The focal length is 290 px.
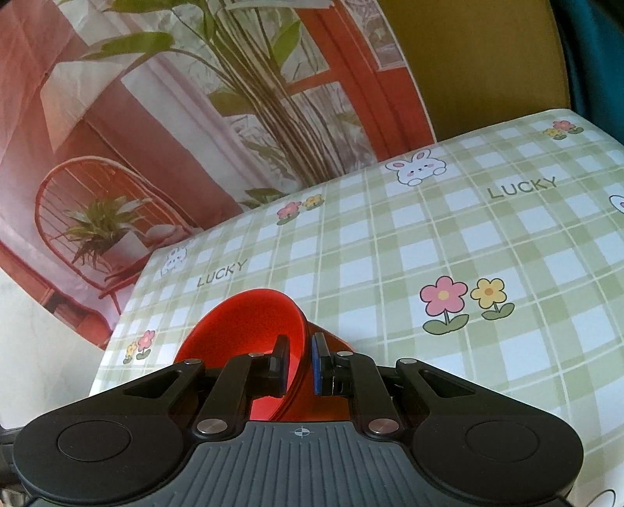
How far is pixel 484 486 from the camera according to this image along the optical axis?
0.033 meters

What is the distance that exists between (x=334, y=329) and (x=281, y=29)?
399 mm

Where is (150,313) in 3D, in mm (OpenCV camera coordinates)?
(-256, 71, 459)

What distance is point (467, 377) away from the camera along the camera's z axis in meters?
0.173

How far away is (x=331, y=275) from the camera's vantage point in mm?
310

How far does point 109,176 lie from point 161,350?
0.374 m

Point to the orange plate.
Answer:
(332, 339)

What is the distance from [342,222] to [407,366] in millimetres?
294

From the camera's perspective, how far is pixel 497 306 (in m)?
0.191

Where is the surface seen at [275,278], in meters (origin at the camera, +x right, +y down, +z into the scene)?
(-0.028, 0.007, 0.353)

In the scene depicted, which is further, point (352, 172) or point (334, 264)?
point (352, 172)

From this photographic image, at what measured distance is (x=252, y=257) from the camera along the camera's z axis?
410 millimetres

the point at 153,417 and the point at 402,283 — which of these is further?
the point at 402,283

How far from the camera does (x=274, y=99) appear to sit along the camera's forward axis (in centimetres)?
39.5

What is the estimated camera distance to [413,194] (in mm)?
328

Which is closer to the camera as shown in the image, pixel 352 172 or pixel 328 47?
pixel 328 47

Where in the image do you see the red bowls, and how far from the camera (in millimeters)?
(242, 324), 206 millimeters

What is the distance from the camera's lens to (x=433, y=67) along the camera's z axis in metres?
0.345

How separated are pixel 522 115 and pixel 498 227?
1.121 ft
